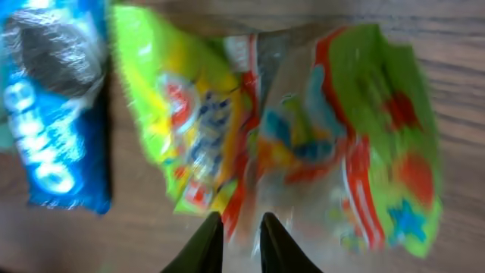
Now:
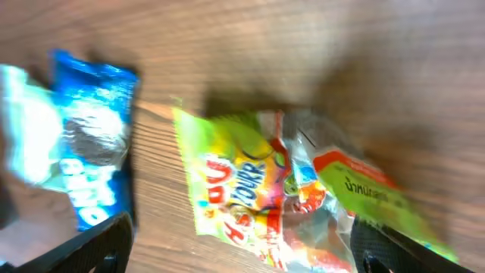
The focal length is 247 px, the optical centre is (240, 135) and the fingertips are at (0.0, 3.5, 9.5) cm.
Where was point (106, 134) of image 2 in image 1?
[71, 46]
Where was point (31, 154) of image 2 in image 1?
out of view
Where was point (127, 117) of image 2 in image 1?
[103, 26]
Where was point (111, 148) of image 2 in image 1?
[79, 69]
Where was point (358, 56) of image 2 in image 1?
out of view
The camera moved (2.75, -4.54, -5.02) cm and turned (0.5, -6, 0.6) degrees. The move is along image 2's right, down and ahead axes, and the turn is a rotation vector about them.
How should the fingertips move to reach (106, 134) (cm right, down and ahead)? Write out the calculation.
Same point in image 1: (71, 46)
Lens distortion: small
With the camera's turn undone = (71, 46) rotated by (-0.5, 6, -0.6) degrees = (106, 55)
Parallax in y = 55 - 134 = -79 px
Pixels from centre = 55 - 135 = -80 px
Depth = (focal length * move down - pixels from centre * move ahead) / parallax = (247 * (-4.54) - (-80) * (-5.02)) / (-79) = (-1121.38 - 401.6) / (-79) = -1522.98 / (-79) = 19.3 cm
Right of the camera = (x - centre x) * depth / focal length = (106 - 240) * 19.3 / 247 = -10.5 cm
Down from the camera = (y - centre y) * depth / focal length = (134 - 135) * 19.3 / 247 = -0.1 cm
From the fingertips = (right, down, depth) - fingertips = (-10.5, -0.1, 19.3) - (0.0, 3.5, 9.5) = (-10.5, -3.6, 9.8) cm
Would closing now pinch that exact spot? no
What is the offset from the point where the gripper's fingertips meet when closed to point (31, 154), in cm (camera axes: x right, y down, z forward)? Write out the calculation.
Same point in image 1: out of view, so can't triangulate
Estimated depth: about 22.7 cm
Right of the camera: about -19.5 cm
Down from the camera: about 1.8 cm
From the fingertips = (right, down, depth) - fingertips = (-19.5, 1.8, 22.7) - (0.0, 3.5, 9.5) = (-19.5, -1.7, 13.2) cm
Would closing now pinch that exact spot? no
